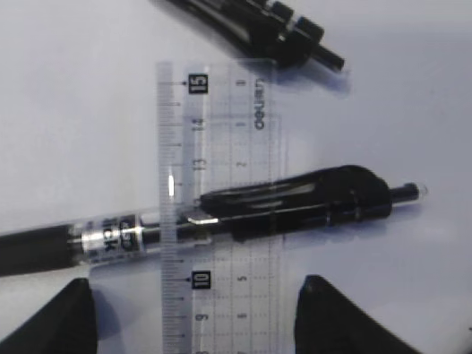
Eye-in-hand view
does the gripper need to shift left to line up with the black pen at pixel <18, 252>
yes
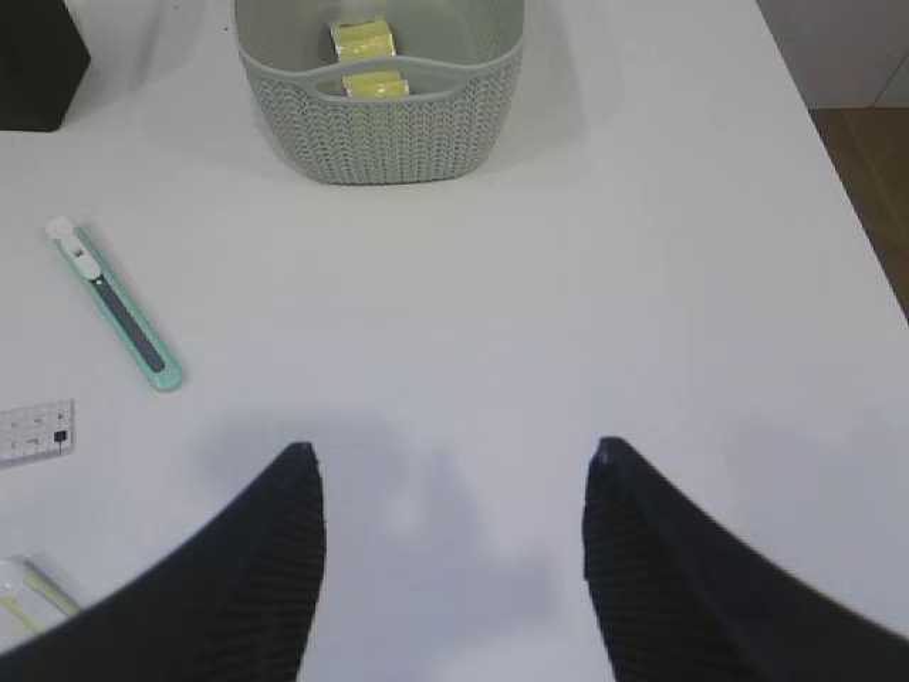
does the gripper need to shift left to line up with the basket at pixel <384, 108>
yes
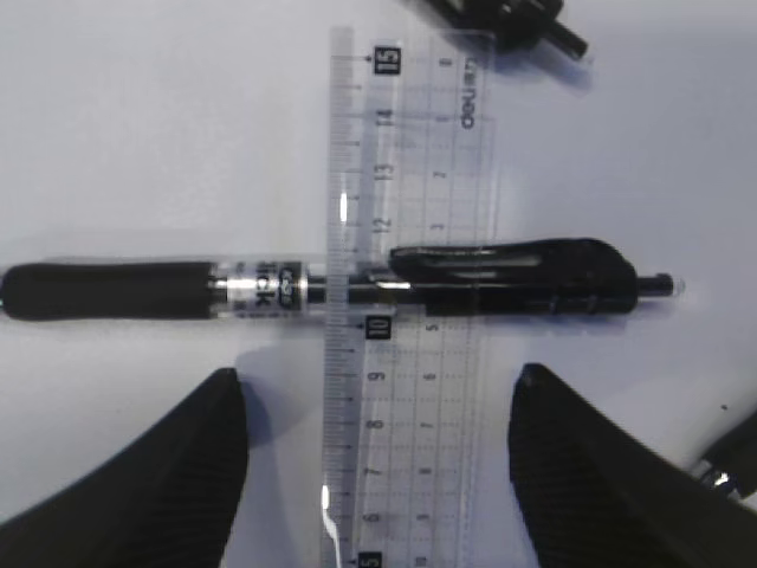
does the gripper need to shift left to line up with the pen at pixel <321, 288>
yes
